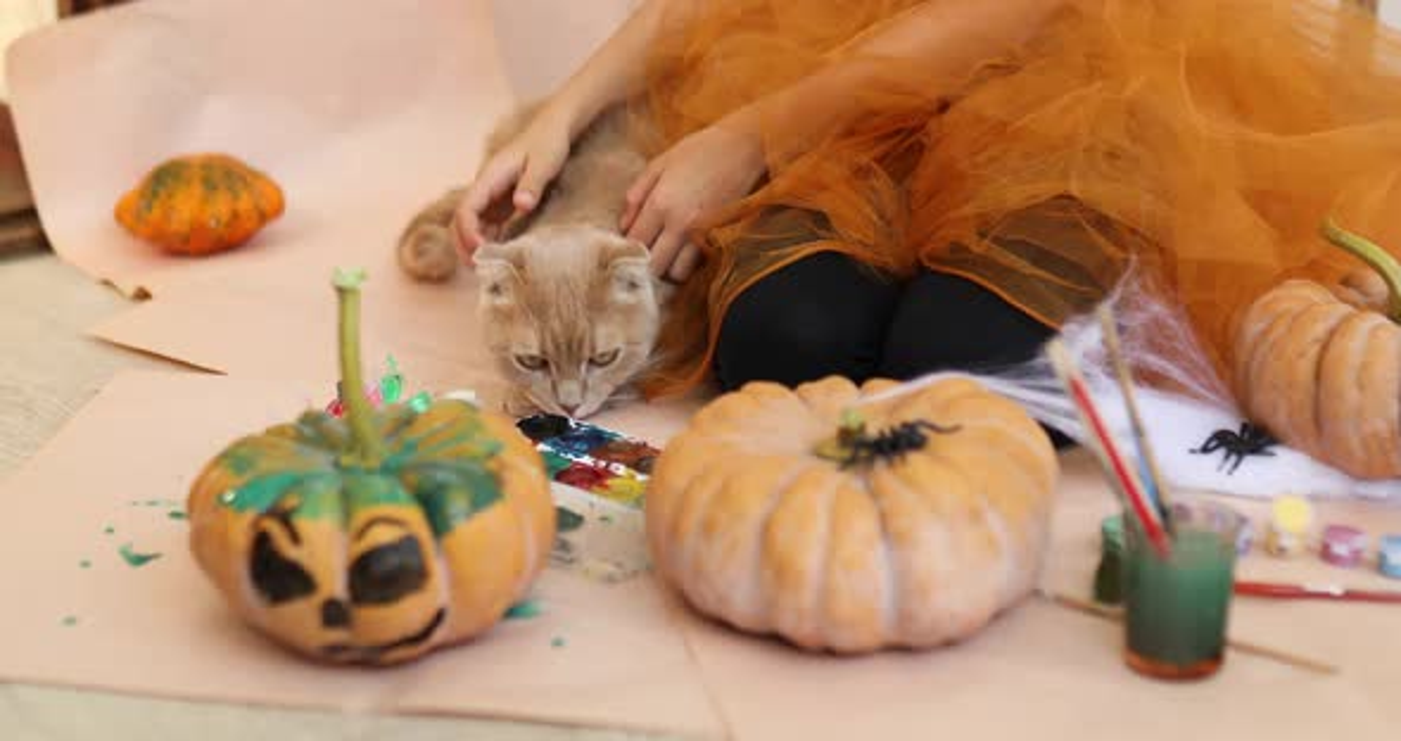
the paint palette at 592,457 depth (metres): 1.385
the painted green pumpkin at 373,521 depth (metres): 1.102
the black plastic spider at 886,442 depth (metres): 1.149
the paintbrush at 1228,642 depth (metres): 1.148
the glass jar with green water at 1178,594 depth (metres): 1.095
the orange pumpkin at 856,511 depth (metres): 1.121
